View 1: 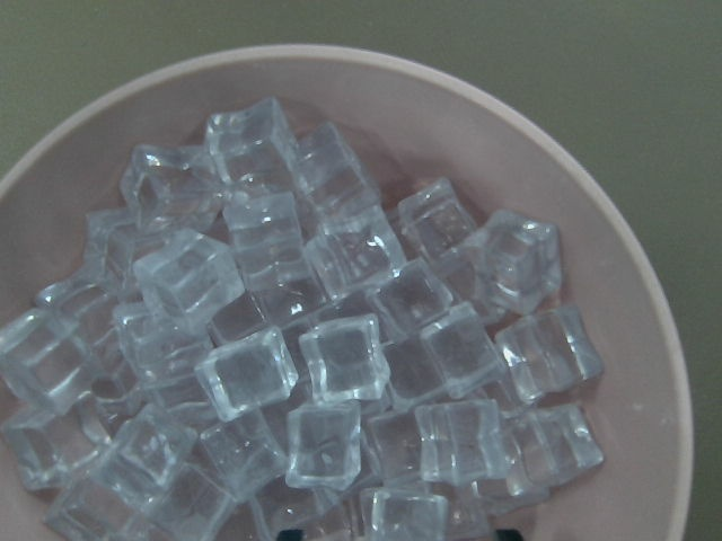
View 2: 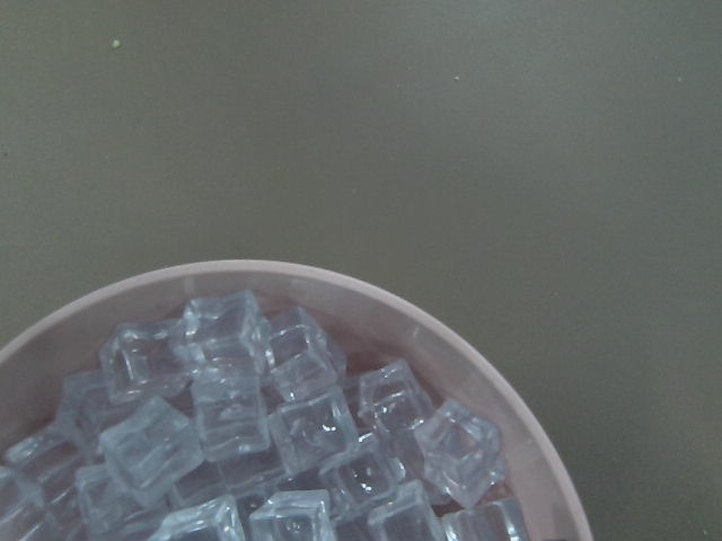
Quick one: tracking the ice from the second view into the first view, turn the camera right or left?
right
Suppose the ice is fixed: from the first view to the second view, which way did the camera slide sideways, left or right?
right
